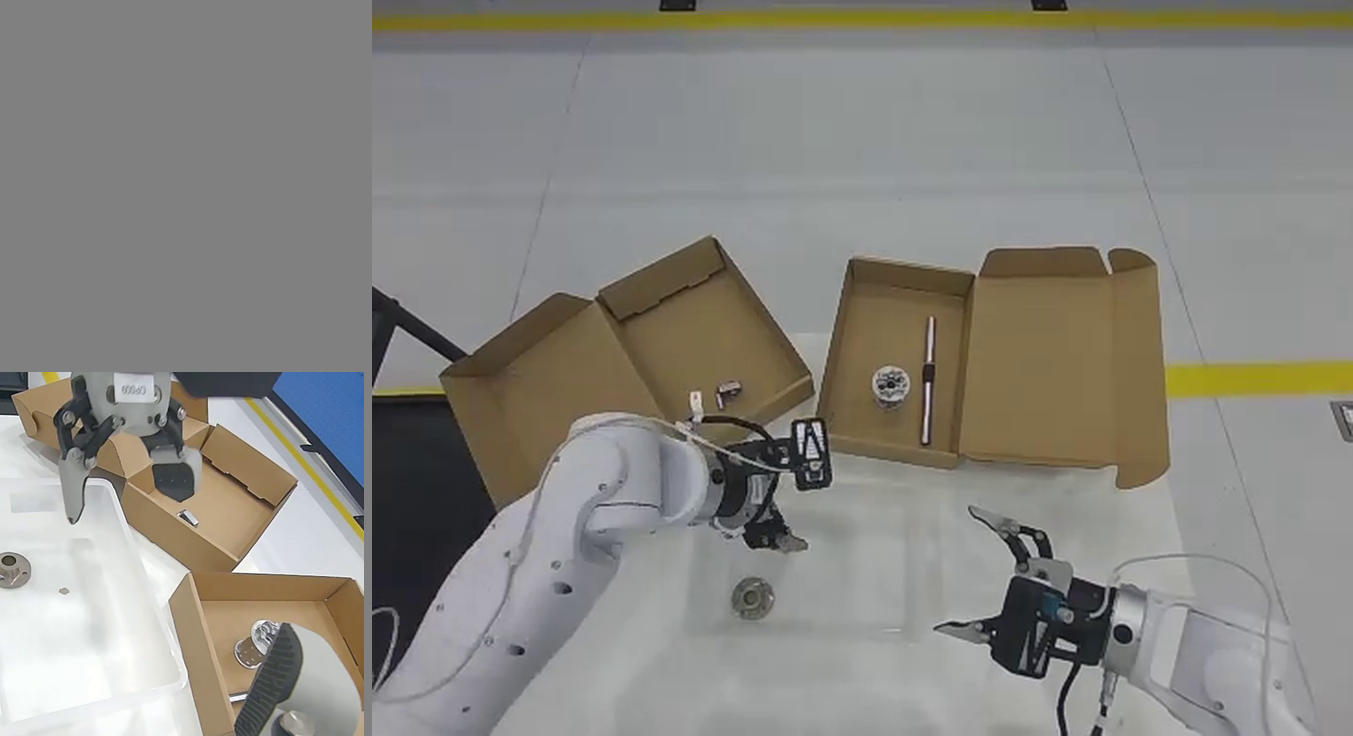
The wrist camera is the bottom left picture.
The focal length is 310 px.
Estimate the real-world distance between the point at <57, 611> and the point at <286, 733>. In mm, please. Close to 348 millimeters.
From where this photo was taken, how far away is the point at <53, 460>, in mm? It's 539 millimeters away.
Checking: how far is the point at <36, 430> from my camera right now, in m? Close to 0.537 meters.
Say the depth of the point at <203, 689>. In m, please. The camera is 0.348 meters from the point at <203, 689>.
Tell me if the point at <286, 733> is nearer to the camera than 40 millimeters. no
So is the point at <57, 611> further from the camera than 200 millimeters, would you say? yes
